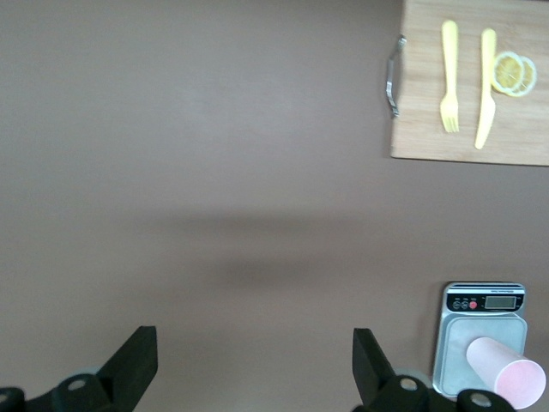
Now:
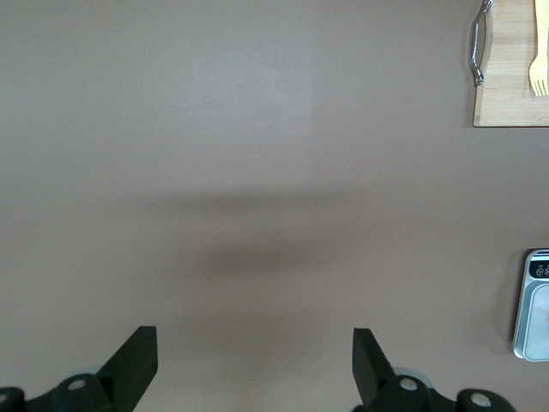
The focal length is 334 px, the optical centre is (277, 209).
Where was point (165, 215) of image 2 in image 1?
[75, 229]
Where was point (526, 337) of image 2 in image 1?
[442, 371]
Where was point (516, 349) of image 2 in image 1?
[435, 383]
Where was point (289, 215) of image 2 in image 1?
[204, 235]
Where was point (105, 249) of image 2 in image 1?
[9, 260]
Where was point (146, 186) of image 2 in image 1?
[56, 198]
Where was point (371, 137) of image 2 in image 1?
[288, 162]
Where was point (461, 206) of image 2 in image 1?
[379, 235]
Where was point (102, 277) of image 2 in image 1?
[3, 290]
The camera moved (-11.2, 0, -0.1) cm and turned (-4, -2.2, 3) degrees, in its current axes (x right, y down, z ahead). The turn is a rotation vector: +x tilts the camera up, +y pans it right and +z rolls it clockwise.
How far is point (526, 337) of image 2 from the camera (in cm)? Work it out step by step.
Same point in image 1: (442, 371)
Lens distortion: small
Corrected for the turn = (442, 371) rotated by (4, 2.2, -3) degrees = (461, 337)
Parallax in x = 461 - 526 = -65 px
Pixels from centre = 461 - 277 = 184 px
Depth = (focal length * move right - pixels from centre * move ahead) / parallax = (334 * (-11.2) - 184 * (-0.1)) / (-65) = (-3740.8 - (-18.4)) / (-65) = -3722.4 / (-65) = 57.3 cm
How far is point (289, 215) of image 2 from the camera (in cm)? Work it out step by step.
Same point in image 1: (204, 235)
Lens distortion: small
Corrected for the turn = (204, 235) rotated by (4, 2.2, -3) degrees = (218, 215)
Parallax in x = 218 - 289 = -71 px
Pixels from centre = 218 - 277 = -59 px
Depth = (focal length * move right - pixels from centre * move ahead) / parallax = (334 * (-11.2) - (-59) * (-0.1)) / (-71) = (-3740.8 - 5.9) / (-71) = -3746.7 / (-71) = 52.8 cm
